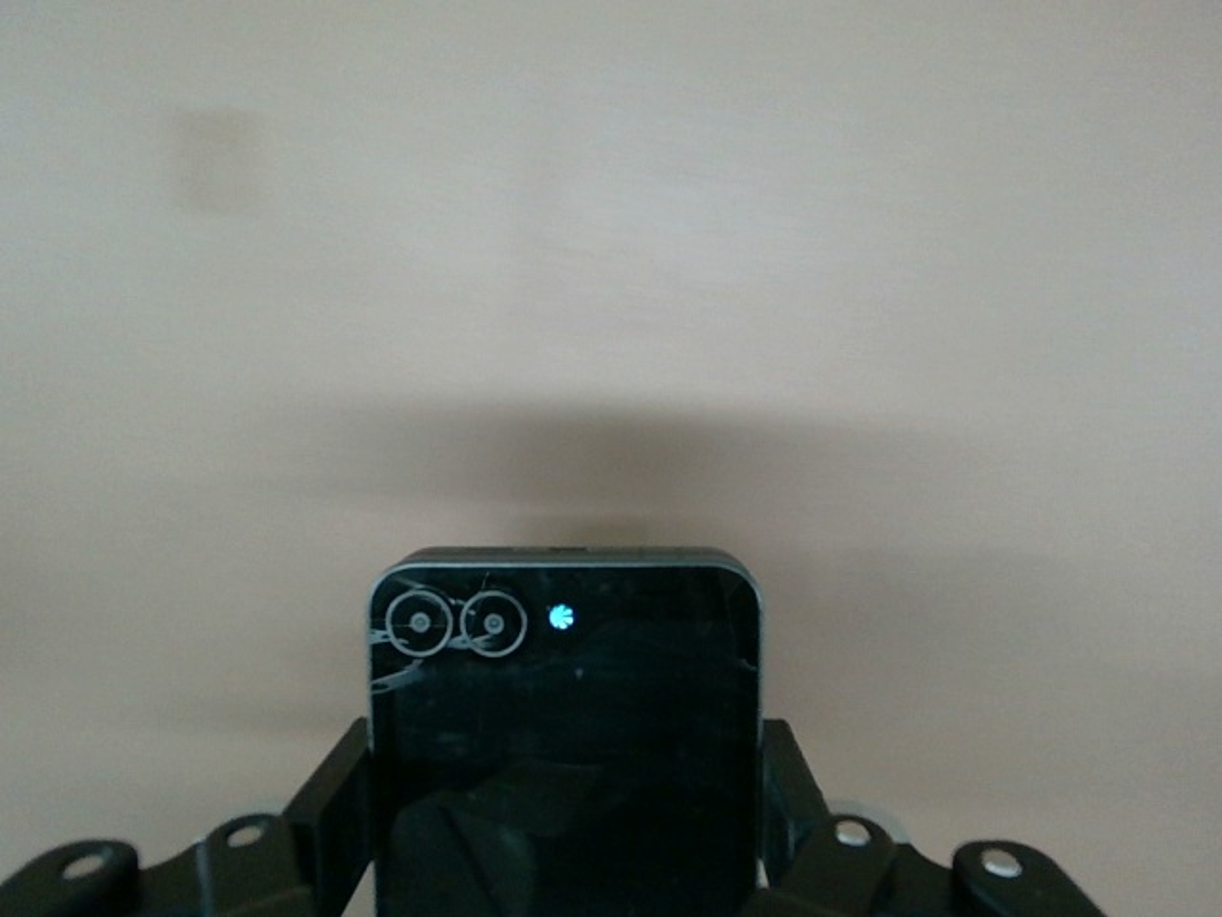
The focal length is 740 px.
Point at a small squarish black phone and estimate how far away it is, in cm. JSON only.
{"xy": [566, 696], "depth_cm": 12.9}
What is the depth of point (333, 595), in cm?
24.1
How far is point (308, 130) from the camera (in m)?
0.216
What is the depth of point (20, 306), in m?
0.228
